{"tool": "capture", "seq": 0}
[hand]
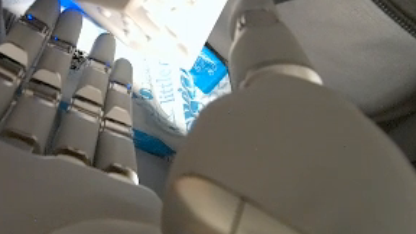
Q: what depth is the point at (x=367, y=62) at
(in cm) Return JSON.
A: {"result_cm": 20.4}
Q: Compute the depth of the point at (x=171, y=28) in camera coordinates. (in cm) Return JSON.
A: {"result_cm": 14.0}
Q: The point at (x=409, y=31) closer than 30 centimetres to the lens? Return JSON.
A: {"result": true}
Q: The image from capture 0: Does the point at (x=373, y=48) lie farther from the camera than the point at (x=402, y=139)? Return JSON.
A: {"result": false}
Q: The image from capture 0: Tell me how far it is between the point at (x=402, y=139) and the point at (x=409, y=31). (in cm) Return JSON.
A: {"result_cm": 10.3}
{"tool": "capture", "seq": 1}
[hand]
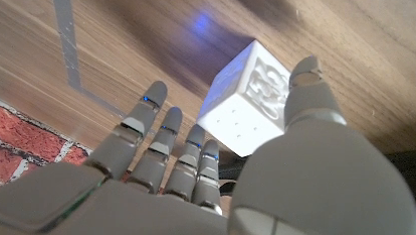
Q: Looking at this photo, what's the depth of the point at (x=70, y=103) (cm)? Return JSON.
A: {"result_cm": 36.8}
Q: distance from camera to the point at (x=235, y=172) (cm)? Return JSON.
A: {"result_cm": 29.1}
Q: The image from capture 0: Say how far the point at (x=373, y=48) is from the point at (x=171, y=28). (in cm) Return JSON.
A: {"result_cm": 11.1}
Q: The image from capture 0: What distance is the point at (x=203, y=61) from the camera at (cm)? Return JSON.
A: {"result_cm": 23.6}
